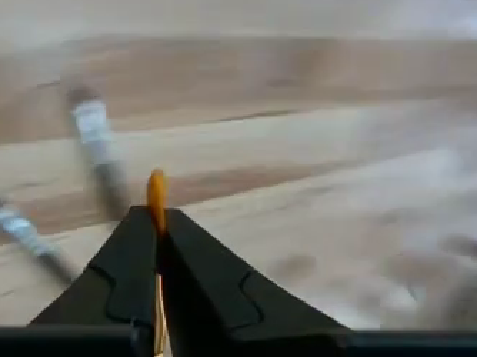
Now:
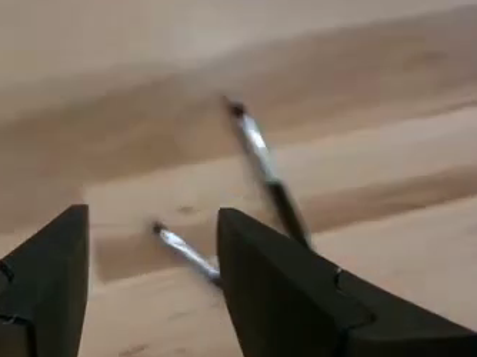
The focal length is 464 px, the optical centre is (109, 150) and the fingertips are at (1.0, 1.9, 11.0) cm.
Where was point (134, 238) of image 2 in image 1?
out of view
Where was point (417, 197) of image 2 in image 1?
[213, 189]
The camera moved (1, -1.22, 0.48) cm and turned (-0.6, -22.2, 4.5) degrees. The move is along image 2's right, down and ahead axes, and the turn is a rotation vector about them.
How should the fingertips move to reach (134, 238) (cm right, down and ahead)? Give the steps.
In image 1: out of view, so can't triangulate
Estimated depth ≈ 20.3 cm
Right of the camera = (x − centre x) × depth ÷ focal length = (134 − 109) × 20.3 ÷ 464 = 1.1 cm
Down from the camera = (y − centre y) × depth ÷ focal length = (238 − 150) × 20.3 ÷ 464 = 3.9 cm
Offset = (right, down, depth) − fingertips = (1.1, 3.9, 20.3) − (1.0, 1.9, 11.0) = (0.1, 2.0, 9.3) cm
Between the fingers? no
